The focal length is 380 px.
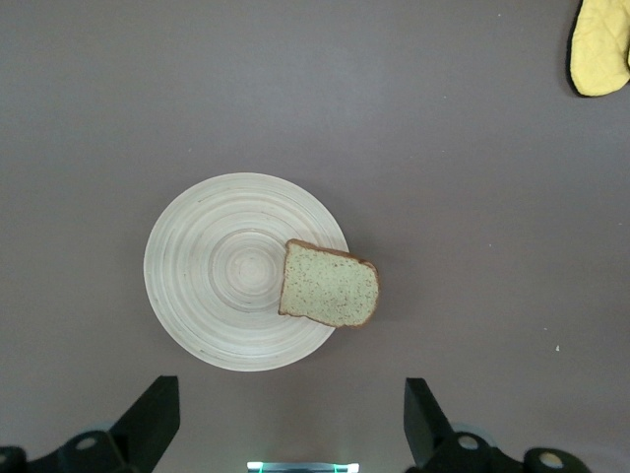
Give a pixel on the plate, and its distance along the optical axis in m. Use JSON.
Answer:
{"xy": [212, 281], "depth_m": 0.580}

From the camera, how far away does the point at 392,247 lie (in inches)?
23.30

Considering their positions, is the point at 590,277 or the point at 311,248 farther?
the point at 590,277

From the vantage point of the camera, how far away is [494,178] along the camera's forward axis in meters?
0.573

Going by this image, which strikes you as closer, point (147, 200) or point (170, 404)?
point (170, 404)

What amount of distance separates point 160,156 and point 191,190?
0.078 metres

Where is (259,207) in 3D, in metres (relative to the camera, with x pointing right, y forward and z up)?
(-0.084, 0.549, 0.048)

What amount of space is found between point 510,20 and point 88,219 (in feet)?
2.192

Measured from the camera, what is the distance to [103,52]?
512 millimetres

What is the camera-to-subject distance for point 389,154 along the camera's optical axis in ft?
1.835

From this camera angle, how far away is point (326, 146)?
554mm

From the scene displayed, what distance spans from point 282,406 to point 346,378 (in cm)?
12.1

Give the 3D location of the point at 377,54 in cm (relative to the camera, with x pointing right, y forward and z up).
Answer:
(8.3, 52.8, 25.8)

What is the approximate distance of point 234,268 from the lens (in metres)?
0.580

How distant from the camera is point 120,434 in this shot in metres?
0.114

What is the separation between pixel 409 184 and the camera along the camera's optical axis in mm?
571

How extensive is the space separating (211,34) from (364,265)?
1.234ft

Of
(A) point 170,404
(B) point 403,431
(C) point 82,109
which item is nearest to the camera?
(A) point 170,404
